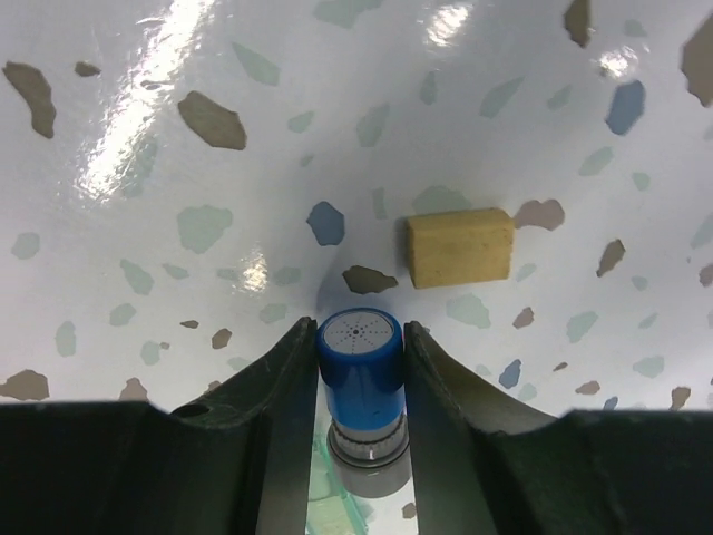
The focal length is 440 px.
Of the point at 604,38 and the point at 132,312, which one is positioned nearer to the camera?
the point at 604,38

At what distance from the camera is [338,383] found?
134mm

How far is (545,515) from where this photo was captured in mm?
36

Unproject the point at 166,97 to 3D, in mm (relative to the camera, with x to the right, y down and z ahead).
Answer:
(-56, -49, 122)

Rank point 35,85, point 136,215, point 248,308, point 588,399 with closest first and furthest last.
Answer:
point 35,85 → point 136,215 → point 248,308 → point 588,399

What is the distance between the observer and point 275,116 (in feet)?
0.416

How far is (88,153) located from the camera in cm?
12.7

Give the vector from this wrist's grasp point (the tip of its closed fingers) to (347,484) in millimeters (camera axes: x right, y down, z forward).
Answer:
(-5, 57, 7)

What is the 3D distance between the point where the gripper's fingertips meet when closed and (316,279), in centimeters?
2.3

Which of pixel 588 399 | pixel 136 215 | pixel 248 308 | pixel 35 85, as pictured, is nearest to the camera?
pixel 35 85

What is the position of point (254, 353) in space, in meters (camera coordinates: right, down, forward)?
(-0.043, 0.031, 0.169)

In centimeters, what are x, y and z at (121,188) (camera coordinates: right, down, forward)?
(-7.4, -2.6, 13.3)

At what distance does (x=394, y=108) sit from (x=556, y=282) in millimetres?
90

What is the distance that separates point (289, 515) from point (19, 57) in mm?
131

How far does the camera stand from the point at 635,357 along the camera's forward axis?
18.8cm

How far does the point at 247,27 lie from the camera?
0.115m

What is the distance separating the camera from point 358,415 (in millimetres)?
138

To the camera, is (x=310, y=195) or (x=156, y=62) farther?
(x=310, y=195)

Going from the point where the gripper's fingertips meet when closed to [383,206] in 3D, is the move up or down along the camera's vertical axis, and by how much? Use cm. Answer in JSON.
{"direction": "up", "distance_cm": 4.0}

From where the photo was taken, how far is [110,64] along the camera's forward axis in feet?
0.381

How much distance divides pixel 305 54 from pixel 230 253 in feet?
0.219

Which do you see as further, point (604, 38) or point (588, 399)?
point (588, 399)

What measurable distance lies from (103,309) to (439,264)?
0.118 metres

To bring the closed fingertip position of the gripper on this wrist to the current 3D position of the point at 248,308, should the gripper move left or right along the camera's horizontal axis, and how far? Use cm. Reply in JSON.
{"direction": "left", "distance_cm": 4.0}

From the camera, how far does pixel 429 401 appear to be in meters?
0.079

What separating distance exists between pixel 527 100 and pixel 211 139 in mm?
95

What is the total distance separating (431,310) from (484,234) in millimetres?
40
